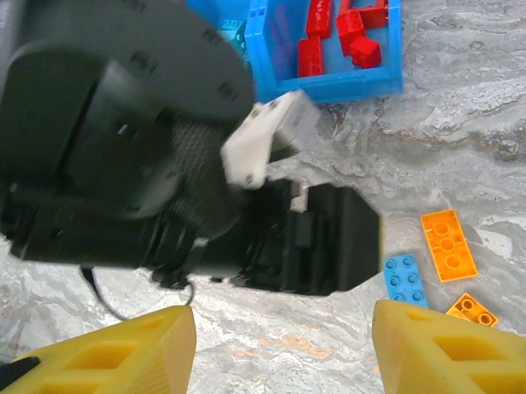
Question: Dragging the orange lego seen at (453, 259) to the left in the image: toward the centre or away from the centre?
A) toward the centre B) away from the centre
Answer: A) toward the centre

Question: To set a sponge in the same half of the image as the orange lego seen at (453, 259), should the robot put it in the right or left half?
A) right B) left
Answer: A) right

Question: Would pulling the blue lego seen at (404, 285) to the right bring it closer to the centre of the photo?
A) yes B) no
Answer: B) no

